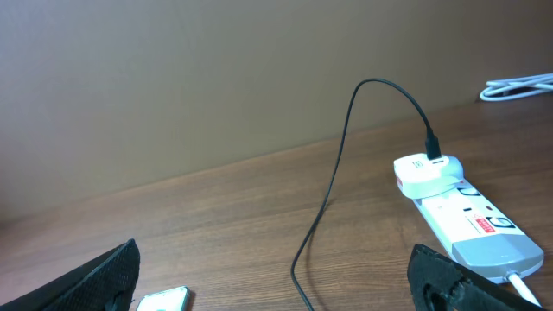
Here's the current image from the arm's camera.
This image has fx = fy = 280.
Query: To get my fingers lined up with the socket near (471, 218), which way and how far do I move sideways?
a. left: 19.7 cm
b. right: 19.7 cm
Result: b
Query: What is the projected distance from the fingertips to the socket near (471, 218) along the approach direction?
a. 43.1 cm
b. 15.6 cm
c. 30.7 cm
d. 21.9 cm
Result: b
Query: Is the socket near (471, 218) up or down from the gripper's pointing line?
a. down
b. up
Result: a
